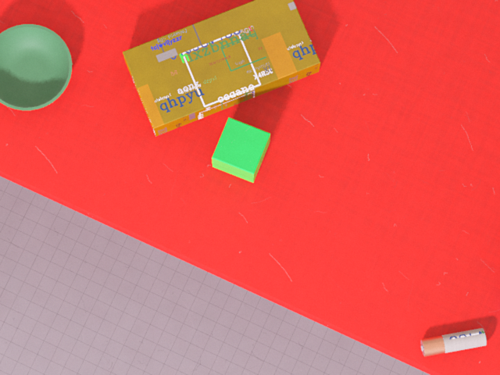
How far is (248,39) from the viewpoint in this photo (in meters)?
1.505

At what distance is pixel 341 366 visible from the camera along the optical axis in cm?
208.5

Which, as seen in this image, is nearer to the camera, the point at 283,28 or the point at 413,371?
the point at 283,28

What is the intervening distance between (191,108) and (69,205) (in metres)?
0.165

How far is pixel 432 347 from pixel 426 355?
10 millimetres

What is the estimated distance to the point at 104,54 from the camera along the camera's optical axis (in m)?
1.539

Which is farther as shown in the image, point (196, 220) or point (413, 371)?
point (413, 371)

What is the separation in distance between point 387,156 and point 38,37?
15.41 inches

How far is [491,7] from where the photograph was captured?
1.553 m

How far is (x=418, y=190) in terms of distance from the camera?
151.4 cm

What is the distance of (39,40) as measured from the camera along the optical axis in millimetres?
1529

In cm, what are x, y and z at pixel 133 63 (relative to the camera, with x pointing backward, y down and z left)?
(-149.9, -12.9, 12.1)

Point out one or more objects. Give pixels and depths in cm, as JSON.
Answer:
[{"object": "box", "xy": [221, 62], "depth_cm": 150.0}, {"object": "block", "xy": [241, 149], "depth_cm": 147.3}]

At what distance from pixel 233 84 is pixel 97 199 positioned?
0.187 m

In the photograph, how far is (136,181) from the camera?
4.964 ft

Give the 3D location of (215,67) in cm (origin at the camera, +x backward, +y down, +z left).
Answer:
(-149.9, -12.5, 3.6)

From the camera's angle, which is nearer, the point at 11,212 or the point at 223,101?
the point at 223,101

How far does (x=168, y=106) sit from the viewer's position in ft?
4.890
